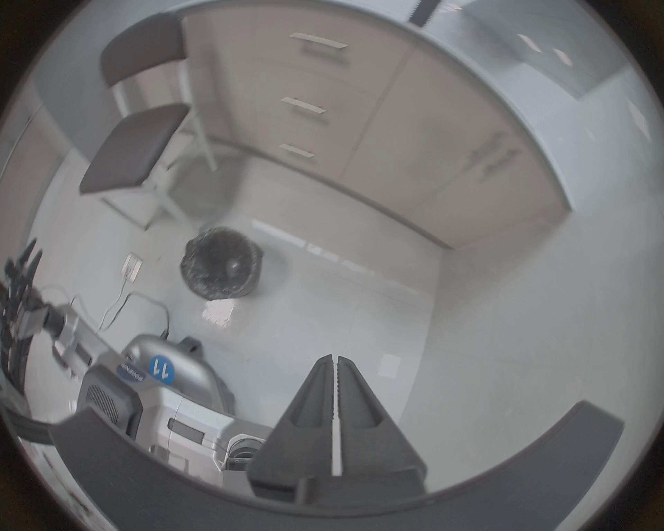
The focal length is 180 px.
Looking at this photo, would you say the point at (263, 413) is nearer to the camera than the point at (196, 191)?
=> yes
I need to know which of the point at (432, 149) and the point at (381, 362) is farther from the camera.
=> the point at (381, 362)
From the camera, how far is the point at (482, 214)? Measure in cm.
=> 62.6cm
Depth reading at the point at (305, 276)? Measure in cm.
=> 82.2cm
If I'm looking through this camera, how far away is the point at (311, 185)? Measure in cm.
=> 92.9cm
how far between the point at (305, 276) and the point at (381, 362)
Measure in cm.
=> 58.2cm
